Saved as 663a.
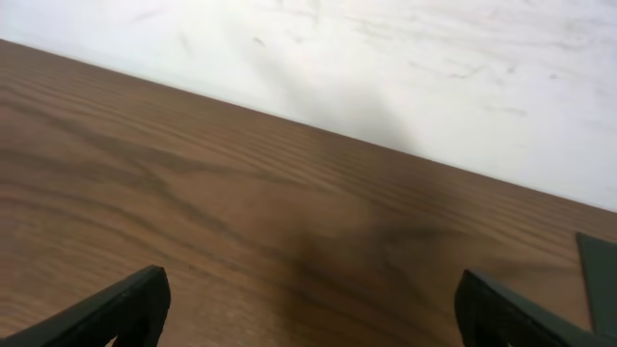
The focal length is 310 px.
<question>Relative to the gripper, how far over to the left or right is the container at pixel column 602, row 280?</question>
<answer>222 mm to the right</answer>
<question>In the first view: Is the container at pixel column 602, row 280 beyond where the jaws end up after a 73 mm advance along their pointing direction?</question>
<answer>Yes</answer>
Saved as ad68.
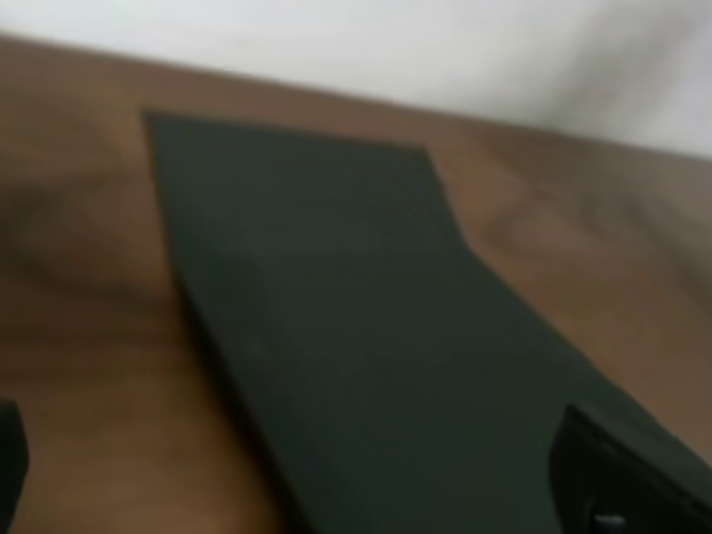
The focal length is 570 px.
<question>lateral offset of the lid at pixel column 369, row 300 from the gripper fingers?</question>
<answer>44 mm to the right</answer>
